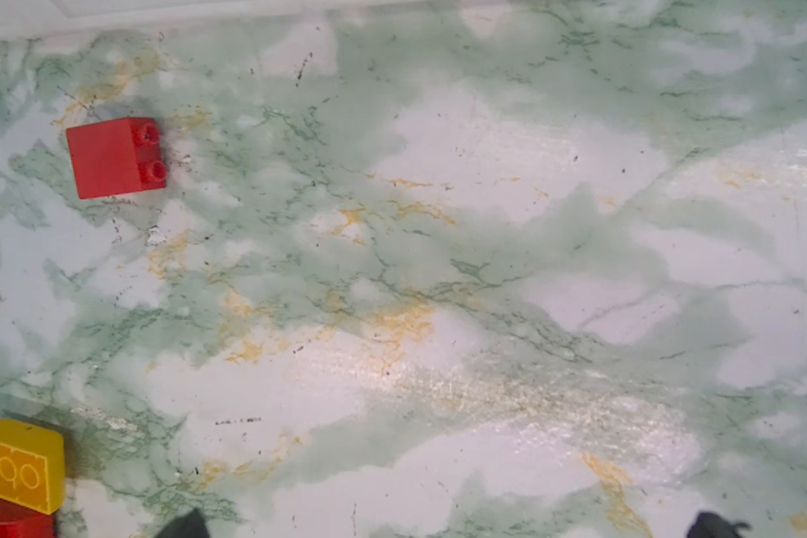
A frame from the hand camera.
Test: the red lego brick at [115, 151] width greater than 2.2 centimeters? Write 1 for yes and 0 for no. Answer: 1
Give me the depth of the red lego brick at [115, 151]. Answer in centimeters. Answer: 25
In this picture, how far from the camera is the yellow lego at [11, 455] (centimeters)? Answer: 29
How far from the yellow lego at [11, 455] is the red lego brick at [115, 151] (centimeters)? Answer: 17
